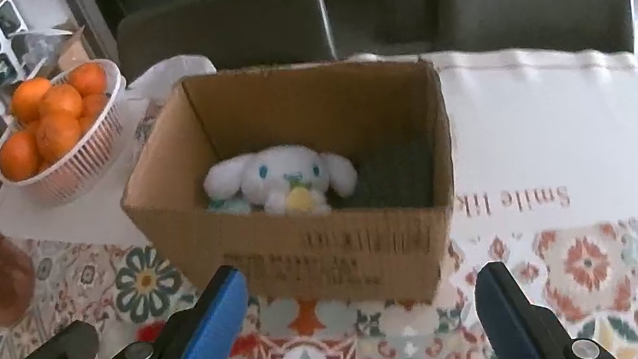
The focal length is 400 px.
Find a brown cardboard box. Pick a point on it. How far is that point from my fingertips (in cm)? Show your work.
Where the fingertips would meet: at (362, 274), depth ≈ 12.9 cm
Brown cardboard box: at (340, 108), depth ≈ 35.9 cm
Forward = object depth − fingertip depth = 35.9 − 12.9 = 23.0 cm
Right of the fingertips ≈ -1.8 cm
Down from the fingertips ≈ -8.7 cm
Distance = √(forward² + right² + down²) = √(23.0² + (-1.8)² + (-8.7)²) = 24.7 cm
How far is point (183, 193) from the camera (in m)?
0.346
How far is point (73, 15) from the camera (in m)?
1.306
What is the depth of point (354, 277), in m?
0.300
